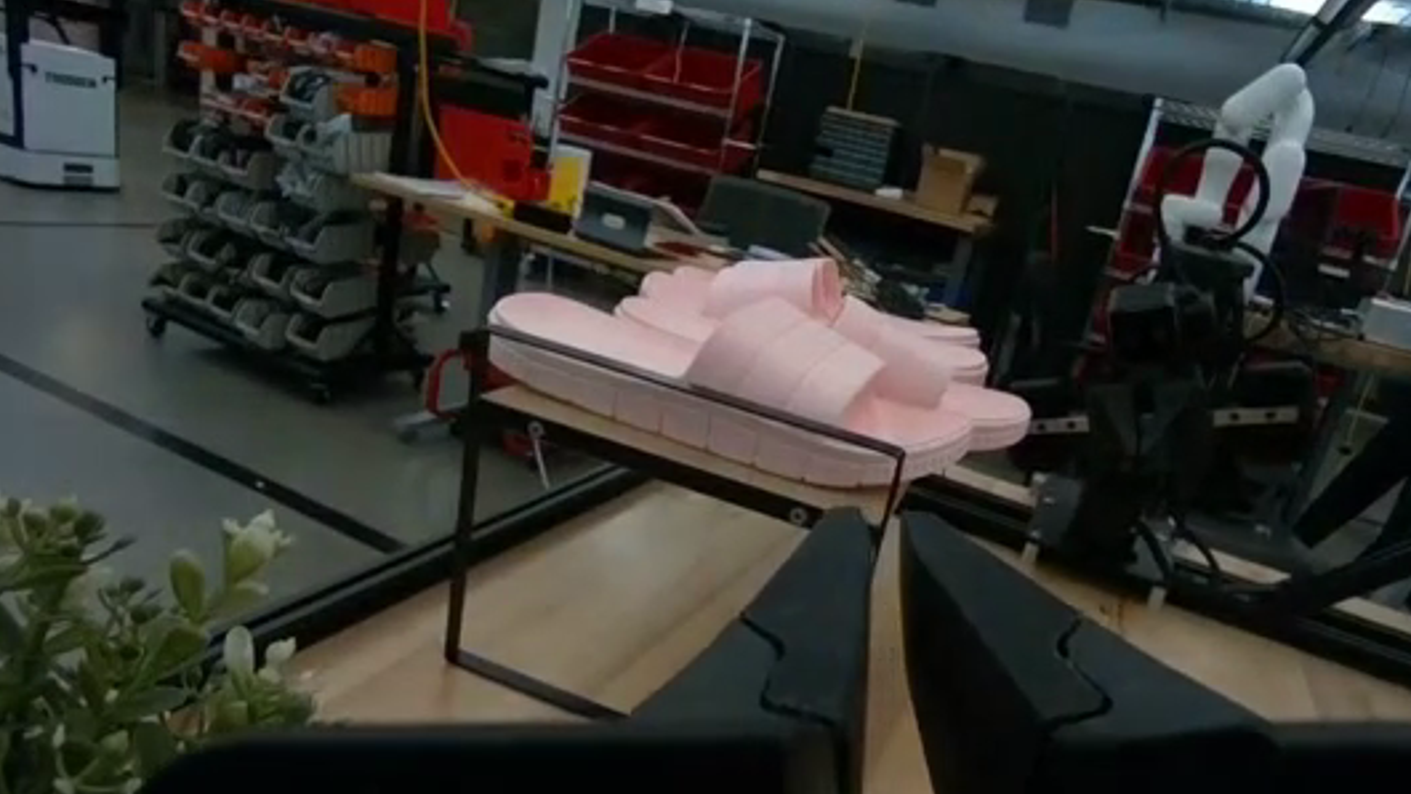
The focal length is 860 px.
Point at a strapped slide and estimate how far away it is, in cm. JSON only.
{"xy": [776, 361], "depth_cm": 39.3}
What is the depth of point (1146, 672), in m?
0.065
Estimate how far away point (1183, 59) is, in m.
4.423
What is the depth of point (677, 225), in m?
2.512
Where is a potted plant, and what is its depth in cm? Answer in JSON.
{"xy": [94, 686], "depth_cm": 13.8}
